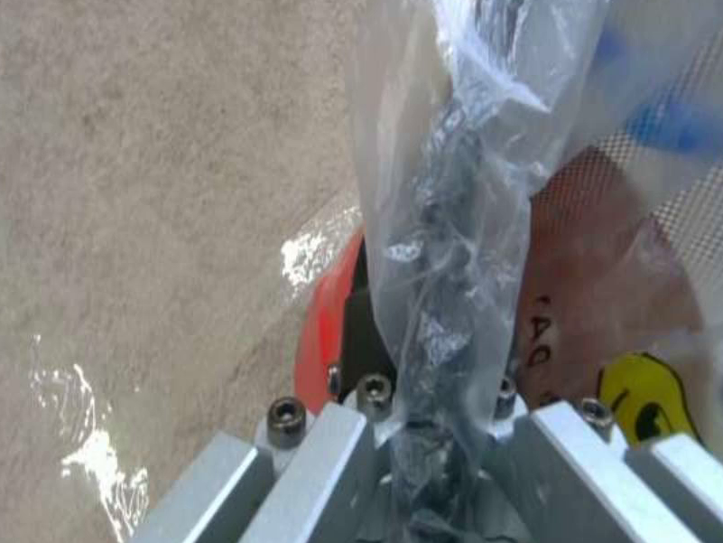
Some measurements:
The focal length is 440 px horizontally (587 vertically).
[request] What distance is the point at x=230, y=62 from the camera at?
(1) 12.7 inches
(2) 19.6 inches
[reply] 2
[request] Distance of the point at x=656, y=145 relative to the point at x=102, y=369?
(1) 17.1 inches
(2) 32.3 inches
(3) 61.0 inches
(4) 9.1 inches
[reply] 1
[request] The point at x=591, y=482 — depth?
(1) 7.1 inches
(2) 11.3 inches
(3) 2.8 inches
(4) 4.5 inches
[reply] 3
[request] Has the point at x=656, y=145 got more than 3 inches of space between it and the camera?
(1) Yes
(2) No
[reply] 1
